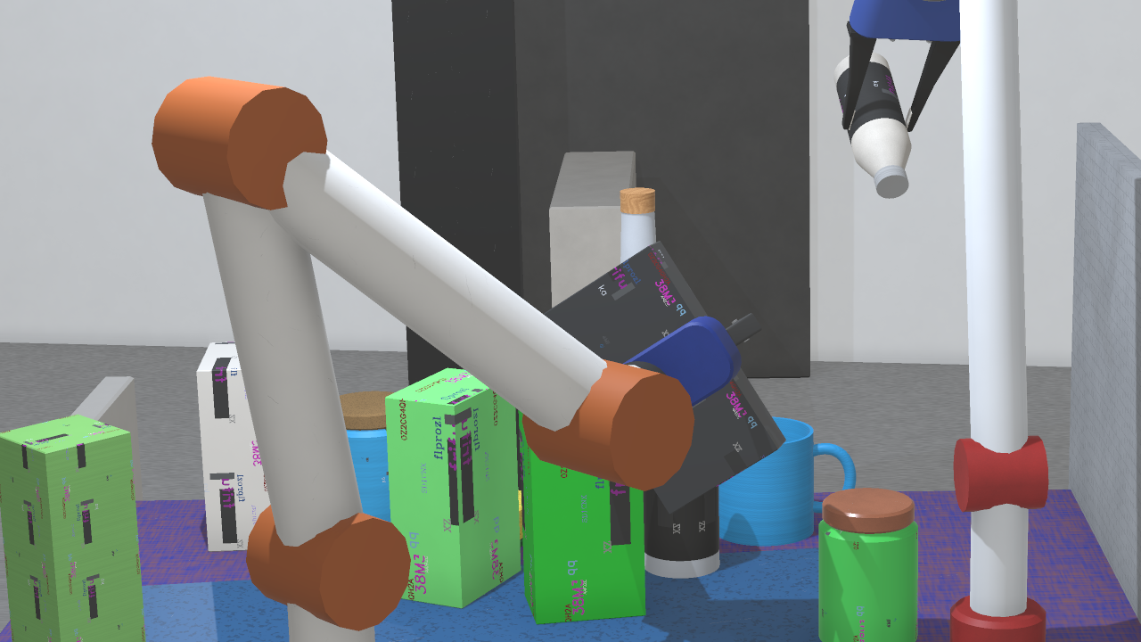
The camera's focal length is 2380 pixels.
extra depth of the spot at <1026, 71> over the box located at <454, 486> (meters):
2.98
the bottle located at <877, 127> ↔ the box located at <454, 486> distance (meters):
0.57
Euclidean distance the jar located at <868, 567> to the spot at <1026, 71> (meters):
3.26
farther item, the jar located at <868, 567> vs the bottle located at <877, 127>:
bottle
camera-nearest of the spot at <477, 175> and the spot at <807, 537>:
spot at <807, 537>
